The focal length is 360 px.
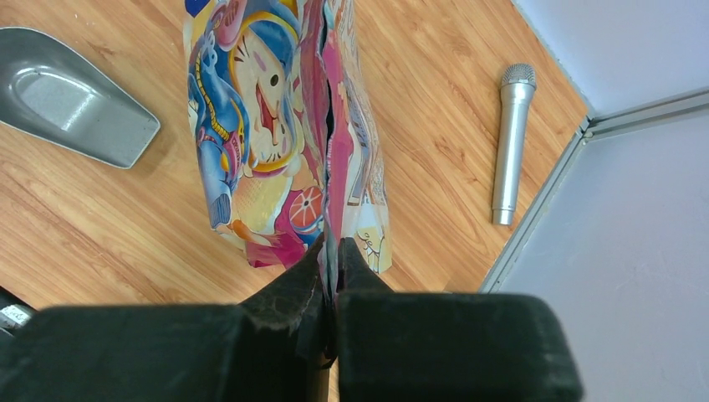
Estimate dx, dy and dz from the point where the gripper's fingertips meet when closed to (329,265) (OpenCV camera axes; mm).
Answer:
(-1, 2, -39)

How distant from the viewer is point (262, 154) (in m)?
0.19

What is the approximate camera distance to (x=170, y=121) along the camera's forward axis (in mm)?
361

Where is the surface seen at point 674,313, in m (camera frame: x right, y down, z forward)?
(0.333, 0.118, 0.366)

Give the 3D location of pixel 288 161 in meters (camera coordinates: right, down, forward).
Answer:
(-0.031, -0.019, 0.177)

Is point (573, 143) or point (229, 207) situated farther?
point (573, 143)

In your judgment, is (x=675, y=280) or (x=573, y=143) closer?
(x=675, y=280)

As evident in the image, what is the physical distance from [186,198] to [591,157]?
65.2cm

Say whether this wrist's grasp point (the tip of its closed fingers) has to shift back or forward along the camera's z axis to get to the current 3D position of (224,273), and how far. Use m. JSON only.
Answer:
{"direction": "forward", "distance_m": 0.220}

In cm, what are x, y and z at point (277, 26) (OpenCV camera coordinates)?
(-3.6, -8.4, 17.3)

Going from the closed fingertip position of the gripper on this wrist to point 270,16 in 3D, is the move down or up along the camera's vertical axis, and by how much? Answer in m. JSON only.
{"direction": "up", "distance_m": 0.108}

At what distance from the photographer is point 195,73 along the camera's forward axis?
0.24 metres

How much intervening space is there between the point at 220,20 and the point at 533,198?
0.50m

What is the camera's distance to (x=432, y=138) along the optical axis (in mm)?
485

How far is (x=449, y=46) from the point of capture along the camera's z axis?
51.0cm

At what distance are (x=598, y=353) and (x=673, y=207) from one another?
0.22m

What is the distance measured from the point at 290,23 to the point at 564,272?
50.2 centimetres

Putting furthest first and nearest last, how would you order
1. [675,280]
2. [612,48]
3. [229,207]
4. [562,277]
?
[612,48], [562,277], [675,280], [229,207]

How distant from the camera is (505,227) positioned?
0.52 metres

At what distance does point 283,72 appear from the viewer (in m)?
0.18

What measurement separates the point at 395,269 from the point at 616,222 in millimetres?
322

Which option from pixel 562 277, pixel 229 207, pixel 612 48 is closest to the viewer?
pixel 229 207

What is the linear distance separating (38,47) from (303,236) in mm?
313

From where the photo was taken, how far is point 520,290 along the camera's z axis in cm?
53.5

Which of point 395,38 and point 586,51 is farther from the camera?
point 586,51

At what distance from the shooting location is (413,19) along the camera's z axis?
1.603ft

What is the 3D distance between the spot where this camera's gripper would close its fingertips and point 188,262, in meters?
0.26
